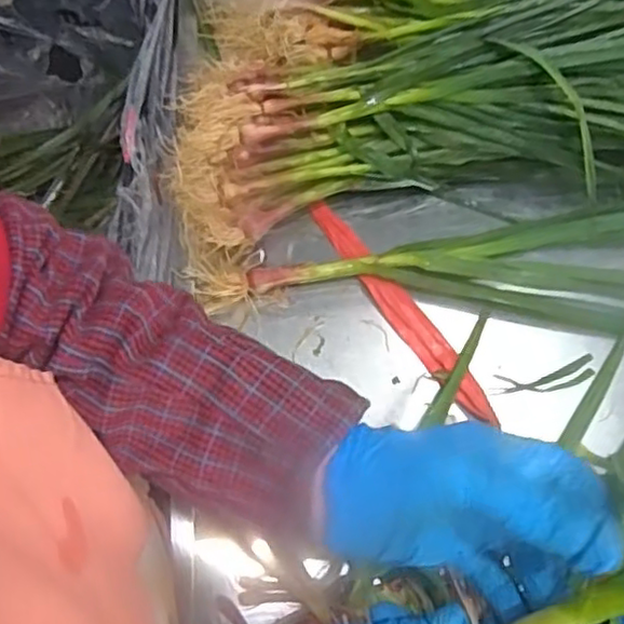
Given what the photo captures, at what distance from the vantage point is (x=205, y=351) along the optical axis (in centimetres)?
33.8

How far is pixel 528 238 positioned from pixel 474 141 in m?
0.101

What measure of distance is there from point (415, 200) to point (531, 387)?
0.205m

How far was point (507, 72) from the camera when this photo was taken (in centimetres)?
61.1

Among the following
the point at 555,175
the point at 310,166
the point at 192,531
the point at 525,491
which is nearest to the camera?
the point at 525,491

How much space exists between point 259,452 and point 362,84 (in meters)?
0.400

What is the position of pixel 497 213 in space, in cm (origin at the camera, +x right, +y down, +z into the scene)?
(17.6, -9.4, 69.7)

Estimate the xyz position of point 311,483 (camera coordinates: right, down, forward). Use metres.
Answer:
(-0.001, 0.079, 0.323)

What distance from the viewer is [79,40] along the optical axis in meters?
0.796

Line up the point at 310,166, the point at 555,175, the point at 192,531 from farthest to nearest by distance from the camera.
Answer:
the point at 555,175, the point at 310,166, the point at 192,531

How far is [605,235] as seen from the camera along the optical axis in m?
0.675

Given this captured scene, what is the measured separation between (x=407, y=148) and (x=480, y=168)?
72mm

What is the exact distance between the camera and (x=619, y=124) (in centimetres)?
64.0

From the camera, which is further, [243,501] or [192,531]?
[192,531]

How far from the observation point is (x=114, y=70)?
821mm

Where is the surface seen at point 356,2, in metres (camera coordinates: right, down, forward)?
(0.042, -0.303, 0.713)

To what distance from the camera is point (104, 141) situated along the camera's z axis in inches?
31.67

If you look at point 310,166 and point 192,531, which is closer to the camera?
point 192,531

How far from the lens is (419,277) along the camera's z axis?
63.6cm

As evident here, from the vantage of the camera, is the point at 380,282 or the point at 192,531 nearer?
the point at 192,531

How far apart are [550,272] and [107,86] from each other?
0.543 m

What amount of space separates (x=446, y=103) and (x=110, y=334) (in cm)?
40.0

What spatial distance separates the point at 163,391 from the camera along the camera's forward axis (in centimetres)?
33.4
